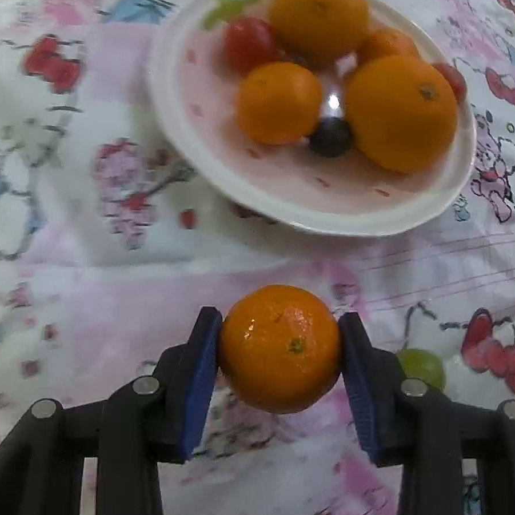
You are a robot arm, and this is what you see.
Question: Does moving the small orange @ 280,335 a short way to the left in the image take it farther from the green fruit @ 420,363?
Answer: yes

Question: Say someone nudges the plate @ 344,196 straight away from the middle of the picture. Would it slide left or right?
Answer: right

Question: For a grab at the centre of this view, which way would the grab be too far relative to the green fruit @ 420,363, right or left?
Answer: left

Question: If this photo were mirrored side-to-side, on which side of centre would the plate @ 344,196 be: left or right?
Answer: left

